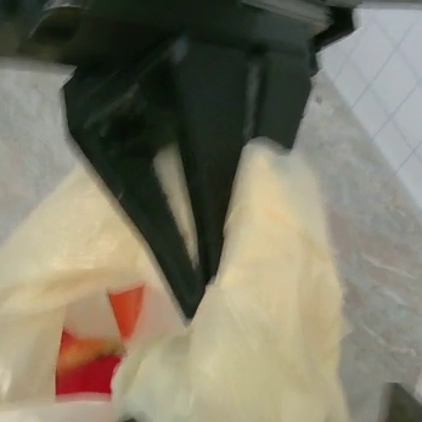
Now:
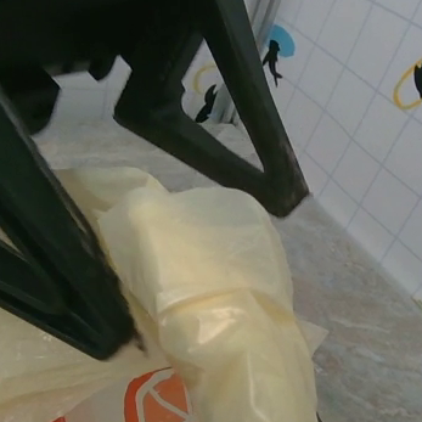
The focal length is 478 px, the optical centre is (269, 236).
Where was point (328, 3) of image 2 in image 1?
out of view
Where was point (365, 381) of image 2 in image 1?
[383, 318]
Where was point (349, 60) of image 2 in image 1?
out of view
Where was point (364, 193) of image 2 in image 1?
[420, 140]
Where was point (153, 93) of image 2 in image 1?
moved
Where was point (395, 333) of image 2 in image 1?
out of view
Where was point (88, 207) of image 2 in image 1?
moved
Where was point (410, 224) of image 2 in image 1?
out of view
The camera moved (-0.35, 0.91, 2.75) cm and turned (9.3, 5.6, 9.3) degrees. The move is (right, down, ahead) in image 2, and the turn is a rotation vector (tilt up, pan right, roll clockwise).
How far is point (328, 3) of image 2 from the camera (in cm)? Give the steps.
Same point in image 1: out of view, so can't triangulate
Depth by eye ≈ 72.0 cm
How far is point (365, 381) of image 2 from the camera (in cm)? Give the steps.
Same point in image 1: (383, 318)
Lens distortion: small
With the camera's turn undone = (383, 318) rotated by (-9.3, -5.6, -9.3) degrees = (356, 382)
Disparity in x = 356 − 365 = -9 px, too small to triangulate
Depth by eye ≈ 49.5 cm
